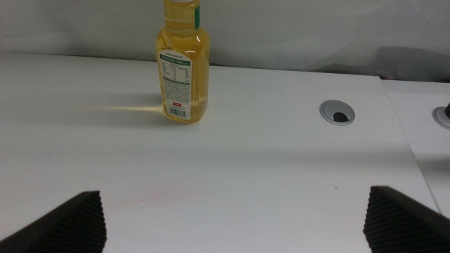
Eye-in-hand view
Test item: indicate whether the bottle is located left or right of the gripper. Tell me briefly. -> Left, I think.
How far must I push the gripper forward so the fingertips line up with the bottle? Tell me briefly. -> Approximately 285 millimetres.
Sideways adjustment for the round grommet @ (336, 111)? Tell me briefly. -> Approximately 173 millimetres to the right.
Moving forward 200 millimetres along where it's aimed, does the hand stay short of the round grommet @ (336, 111)? -> yes
Robot, how far up or down in your own frame do you need to shift to line up with the bottle? Tell me briefly. -> About 42 millimetres up.
